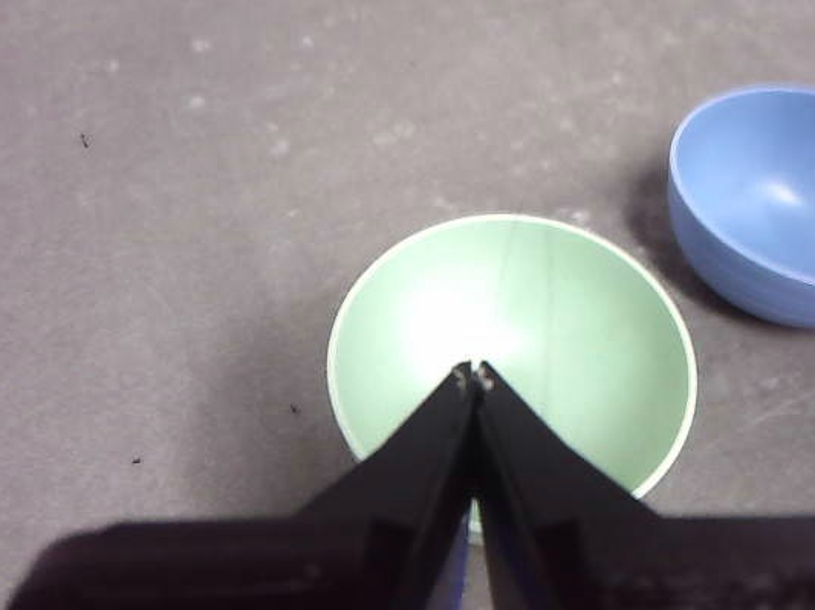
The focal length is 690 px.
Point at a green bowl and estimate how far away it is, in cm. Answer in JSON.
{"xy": [539, 297], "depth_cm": 35.4}
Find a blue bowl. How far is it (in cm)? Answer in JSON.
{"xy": [809, 201], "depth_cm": 43.2}
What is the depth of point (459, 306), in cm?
35.6
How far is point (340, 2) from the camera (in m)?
0.596
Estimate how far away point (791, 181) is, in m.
0.438
